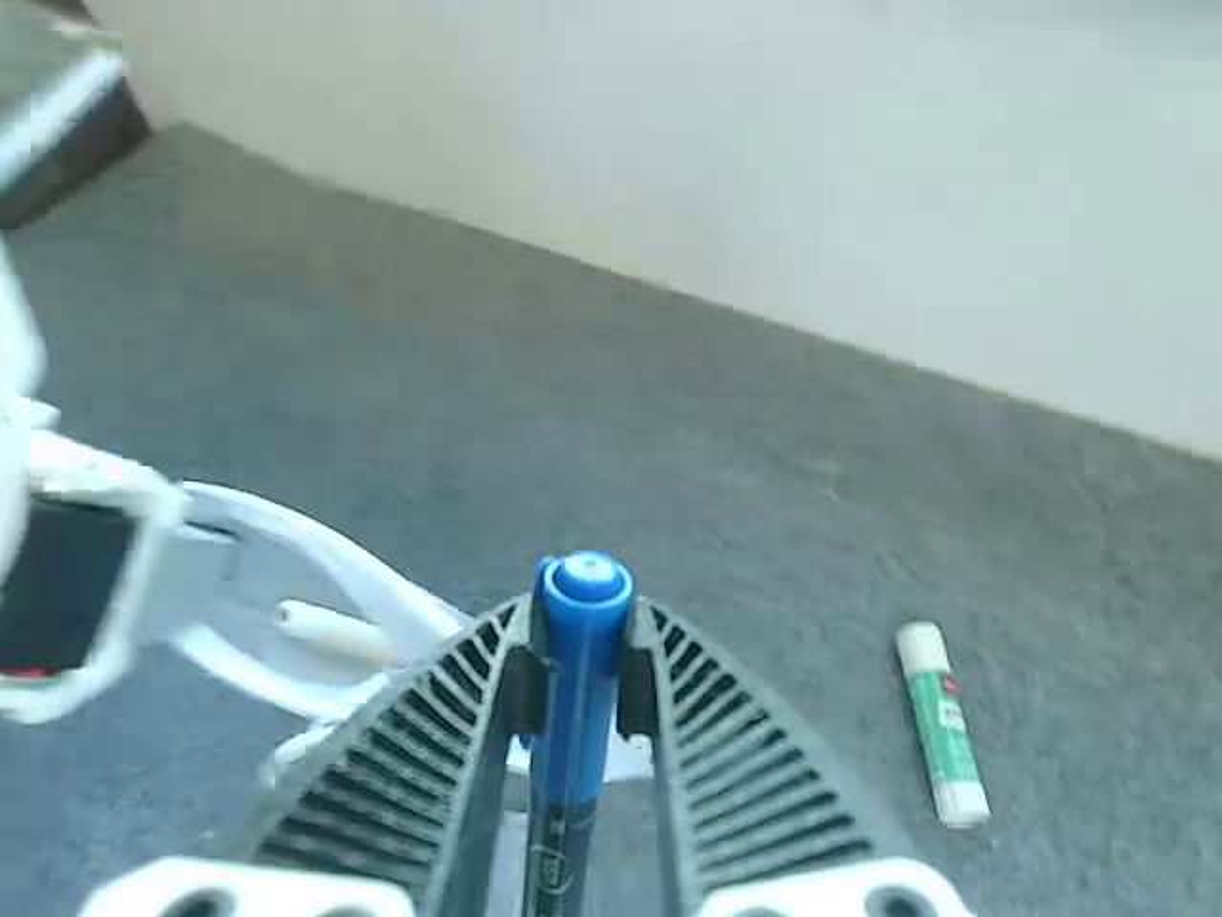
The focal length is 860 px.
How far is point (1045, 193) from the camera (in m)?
0.400
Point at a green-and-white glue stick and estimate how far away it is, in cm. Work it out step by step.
Pixel: (961, 801)
Edge pixels: (916, 624), (967, 827)
Size in pixels = √((967 − 916)² + (827 − 624)²) = 209 px
Real size ≈ 8.7 cm
Depth = focal length × real size / size in pixels = 860 × 8.7 / 209 = 35.8 cm
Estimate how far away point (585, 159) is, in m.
0.508
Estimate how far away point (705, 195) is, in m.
0.489
